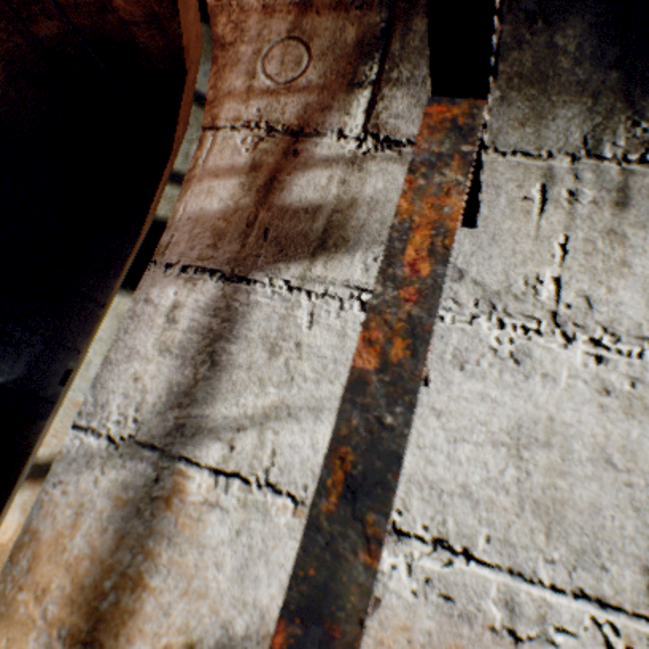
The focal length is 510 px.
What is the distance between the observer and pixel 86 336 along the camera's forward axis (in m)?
3.43

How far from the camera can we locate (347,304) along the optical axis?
2.91ft

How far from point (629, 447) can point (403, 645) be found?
401 mm

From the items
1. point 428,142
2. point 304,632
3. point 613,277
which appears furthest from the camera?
point 613,277

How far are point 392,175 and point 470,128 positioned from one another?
36 cm

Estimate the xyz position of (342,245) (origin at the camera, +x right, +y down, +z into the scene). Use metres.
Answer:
(0.03, -0.15, 0.93)

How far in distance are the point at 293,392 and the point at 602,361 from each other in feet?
1.57

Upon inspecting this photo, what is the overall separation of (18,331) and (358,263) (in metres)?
2.70

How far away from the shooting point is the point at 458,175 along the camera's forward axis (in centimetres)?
57

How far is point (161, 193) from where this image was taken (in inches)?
43.3

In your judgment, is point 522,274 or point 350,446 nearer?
point 350,446

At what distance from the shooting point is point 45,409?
326cm

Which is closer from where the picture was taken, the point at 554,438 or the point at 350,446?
the point at 350,446

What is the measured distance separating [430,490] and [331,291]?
36 centimetres

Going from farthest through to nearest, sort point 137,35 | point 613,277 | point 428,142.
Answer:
point 137,35
point 613,277
point 428,142

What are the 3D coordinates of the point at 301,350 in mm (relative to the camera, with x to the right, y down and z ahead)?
(-38, 41, 877)

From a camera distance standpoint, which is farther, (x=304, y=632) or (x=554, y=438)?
(x=554, y=438)

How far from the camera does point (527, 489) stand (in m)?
0.73

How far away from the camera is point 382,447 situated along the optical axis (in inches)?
19.4

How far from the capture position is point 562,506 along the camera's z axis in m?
0.71

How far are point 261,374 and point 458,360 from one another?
12.9 inches

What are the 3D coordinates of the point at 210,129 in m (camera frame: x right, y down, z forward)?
(-0.25, -0.44, 1.10)

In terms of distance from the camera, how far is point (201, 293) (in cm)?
96
